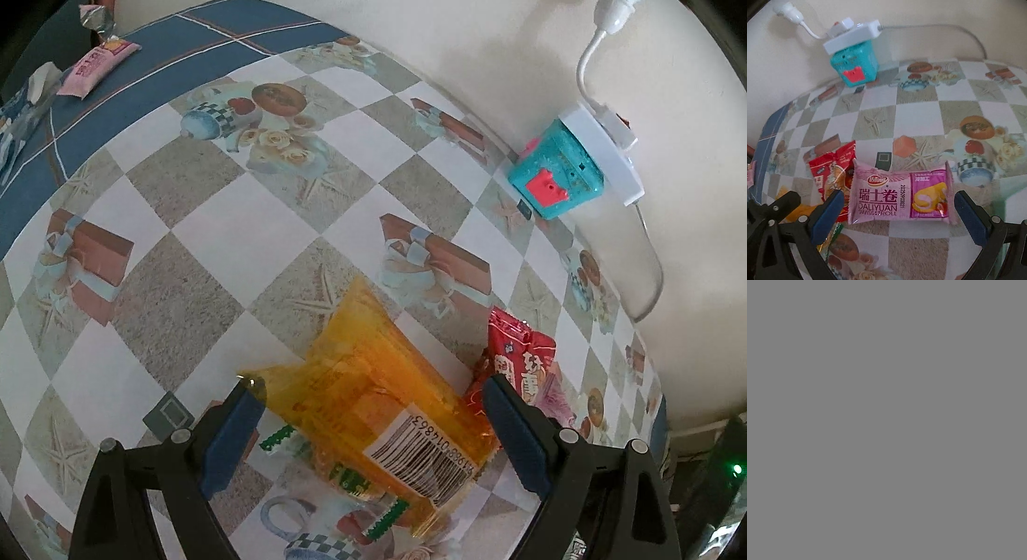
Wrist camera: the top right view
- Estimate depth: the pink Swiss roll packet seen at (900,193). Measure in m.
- 0.098 m
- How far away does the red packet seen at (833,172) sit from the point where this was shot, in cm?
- 13.0 cm
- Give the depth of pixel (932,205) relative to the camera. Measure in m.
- 0.095 m
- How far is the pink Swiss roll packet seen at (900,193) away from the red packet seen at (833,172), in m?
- 0.075 m
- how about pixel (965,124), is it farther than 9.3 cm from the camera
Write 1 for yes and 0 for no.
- 1
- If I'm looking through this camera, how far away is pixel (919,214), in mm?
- 94 mm
